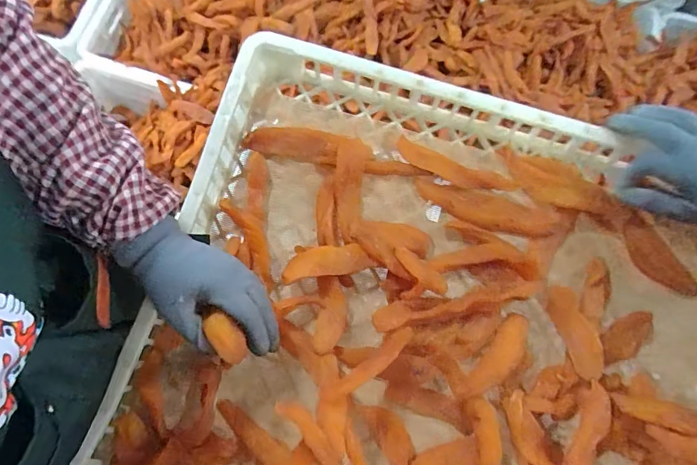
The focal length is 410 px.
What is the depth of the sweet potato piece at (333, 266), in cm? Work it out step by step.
Edge pixels: (281, 277), (374, 262)
True size ≈ 9.6 cm
Size in the image = sqrt((374 - 281)^2 + (277 - 262)^2) = 94 px
Depth = focal length * true size / size in the image = 410 * 9.6 / 94 = 41.9 cm
